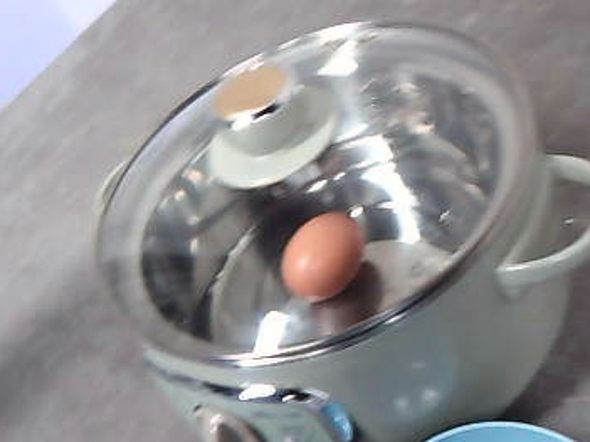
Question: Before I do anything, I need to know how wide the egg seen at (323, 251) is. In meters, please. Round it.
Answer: Around 0.05 m.

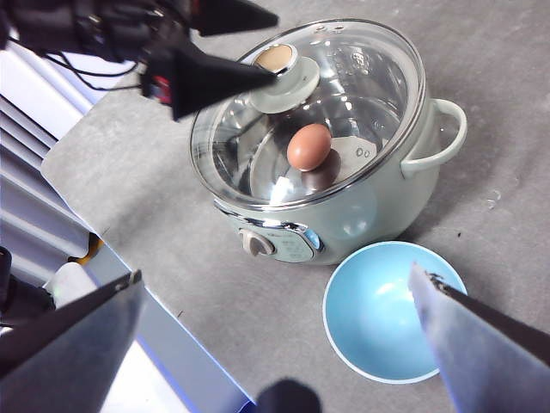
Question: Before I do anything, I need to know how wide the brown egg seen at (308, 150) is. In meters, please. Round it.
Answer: Around 0.05 m.

